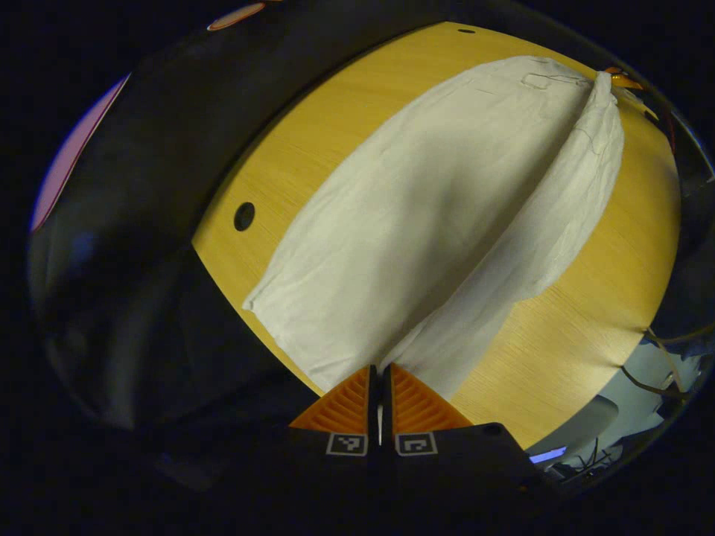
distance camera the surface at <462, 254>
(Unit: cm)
17.8 cm
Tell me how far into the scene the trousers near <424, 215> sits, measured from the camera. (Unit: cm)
19.3 cm
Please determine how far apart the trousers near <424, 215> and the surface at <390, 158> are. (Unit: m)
0.075 m
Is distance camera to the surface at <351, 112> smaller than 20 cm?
no
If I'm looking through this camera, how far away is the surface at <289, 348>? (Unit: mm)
247 mm
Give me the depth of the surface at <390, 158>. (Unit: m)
0.207 m
